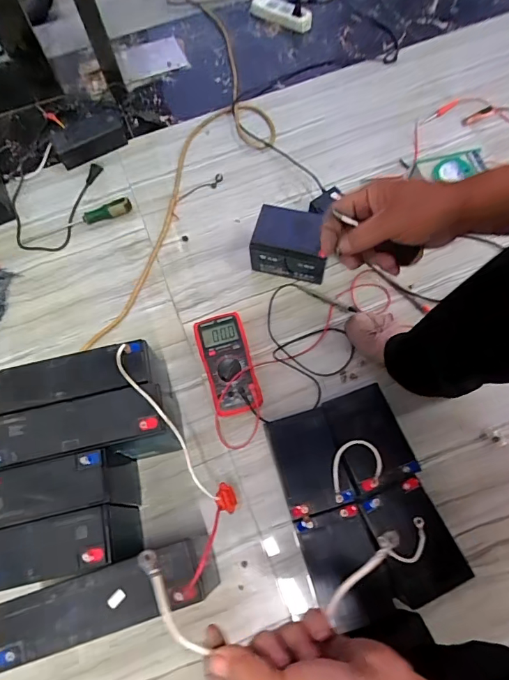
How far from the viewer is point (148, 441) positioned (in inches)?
26.16

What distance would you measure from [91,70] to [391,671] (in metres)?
1.347

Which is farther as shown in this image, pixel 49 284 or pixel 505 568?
pixel 49 284

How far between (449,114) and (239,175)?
1.702 feet

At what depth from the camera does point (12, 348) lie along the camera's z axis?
86.2 centimetres

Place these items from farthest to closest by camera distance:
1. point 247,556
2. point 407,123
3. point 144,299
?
point 407,123 → point 144,299 → point 247,556

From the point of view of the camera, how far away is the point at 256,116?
1.039m

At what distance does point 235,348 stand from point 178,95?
0.680 m

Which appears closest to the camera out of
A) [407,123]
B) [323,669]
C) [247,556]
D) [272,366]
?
[323,669]

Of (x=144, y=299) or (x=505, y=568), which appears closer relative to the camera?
(x=505, y=568)

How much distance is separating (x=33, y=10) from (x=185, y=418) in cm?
168.4

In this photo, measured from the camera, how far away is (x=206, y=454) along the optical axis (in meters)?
0.768

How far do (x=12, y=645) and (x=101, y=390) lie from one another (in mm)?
326

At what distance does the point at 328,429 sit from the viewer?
0.676 m

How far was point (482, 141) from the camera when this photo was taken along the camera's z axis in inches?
39.14

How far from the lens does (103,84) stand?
1139 mm

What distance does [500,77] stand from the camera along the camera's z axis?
1.062 metres

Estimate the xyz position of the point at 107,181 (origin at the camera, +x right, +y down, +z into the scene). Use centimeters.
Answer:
(-33.3, -35.8, 98.7)

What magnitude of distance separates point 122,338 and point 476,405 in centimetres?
66.4

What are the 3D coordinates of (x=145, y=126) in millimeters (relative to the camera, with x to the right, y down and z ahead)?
(-263, -516, 1051)

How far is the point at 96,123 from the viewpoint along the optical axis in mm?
989

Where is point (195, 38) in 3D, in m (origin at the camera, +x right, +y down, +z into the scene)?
(-0.150, -0.766, 1.109)

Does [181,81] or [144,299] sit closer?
[144,299]
